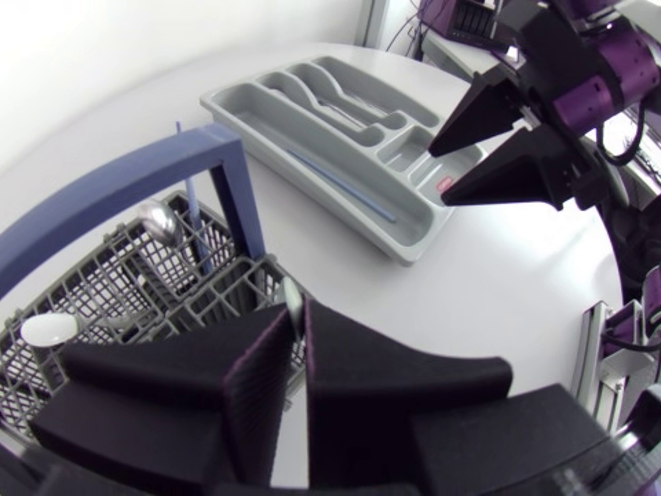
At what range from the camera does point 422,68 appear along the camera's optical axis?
2.285ft

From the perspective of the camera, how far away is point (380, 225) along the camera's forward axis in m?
0.363

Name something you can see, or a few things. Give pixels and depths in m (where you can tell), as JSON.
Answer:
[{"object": "white spoon", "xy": [44, 328]}, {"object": "organizer", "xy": [299, 131], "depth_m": 0.406}, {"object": "metal spoon", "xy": [157, 219], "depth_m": 0.162}, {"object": "blue handle", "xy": [68, 207], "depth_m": 0.067}]

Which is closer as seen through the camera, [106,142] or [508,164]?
[508,164]

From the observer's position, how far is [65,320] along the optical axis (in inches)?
4.94

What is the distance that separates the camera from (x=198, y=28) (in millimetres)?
526

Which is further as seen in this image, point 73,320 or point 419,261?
point 419,261

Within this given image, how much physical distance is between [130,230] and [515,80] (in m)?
0.289

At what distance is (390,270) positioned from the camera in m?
0.332

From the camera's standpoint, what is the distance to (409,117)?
0.432 meters

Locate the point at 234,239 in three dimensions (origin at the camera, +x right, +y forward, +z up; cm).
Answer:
(-5.2, 16.5, 0.5)

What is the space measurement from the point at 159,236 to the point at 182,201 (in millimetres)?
42

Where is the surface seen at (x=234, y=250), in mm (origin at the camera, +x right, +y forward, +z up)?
(-55, 175, -2)

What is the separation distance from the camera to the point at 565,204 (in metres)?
0.465

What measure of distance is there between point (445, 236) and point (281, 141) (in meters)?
0.260

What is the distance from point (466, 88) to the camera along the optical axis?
670 millimetres

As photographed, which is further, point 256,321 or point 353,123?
point 353,123

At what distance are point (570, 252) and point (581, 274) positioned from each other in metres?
0.042
